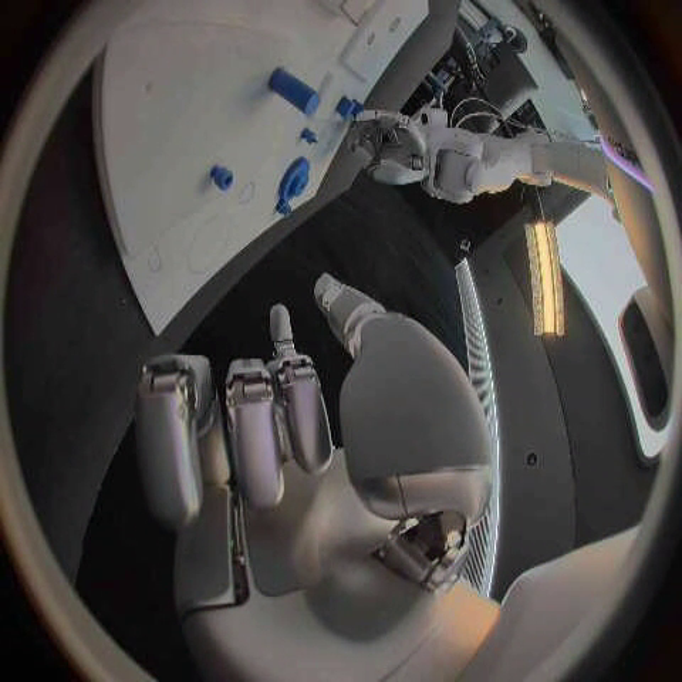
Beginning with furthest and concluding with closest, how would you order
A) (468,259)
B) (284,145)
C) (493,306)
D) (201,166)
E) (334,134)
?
(468,259) → (493,306) → (334,134) → (284,145) → (201,166)

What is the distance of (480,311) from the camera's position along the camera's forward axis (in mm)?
2049

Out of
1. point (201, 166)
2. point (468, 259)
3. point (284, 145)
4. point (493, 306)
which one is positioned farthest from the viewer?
point (468, 259)

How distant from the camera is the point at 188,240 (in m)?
0.135

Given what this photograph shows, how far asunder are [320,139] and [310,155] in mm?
26

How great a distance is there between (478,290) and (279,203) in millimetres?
2857

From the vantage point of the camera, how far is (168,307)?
15.9cm

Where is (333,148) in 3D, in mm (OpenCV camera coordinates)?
(-9, -300, 303)

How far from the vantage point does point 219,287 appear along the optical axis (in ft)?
0.935

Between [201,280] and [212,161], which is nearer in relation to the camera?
[212,161]

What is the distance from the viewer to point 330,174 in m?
0.410

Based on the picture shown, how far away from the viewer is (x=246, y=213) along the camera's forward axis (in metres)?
0.207

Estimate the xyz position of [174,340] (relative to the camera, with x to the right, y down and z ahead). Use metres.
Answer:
(-0.242, 0.001, 0.221)

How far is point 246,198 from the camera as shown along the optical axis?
0.184 m

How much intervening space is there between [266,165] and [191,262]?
4.65 inches

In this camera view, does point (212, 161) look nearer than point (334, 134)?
Yes

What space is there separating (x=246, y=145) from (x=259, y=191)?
0.076 m

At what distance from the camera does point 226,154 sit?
110mm

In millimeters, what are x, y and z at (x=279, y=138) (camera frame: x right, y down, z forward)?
(-62, -172, 155)

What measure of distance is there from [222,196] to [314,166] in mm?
221

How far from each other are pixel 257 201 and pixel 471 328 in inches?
102.34

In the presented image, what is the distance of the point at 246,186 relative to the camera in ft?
0.554

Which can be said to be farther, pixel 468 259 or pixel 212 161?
pixel 468 259
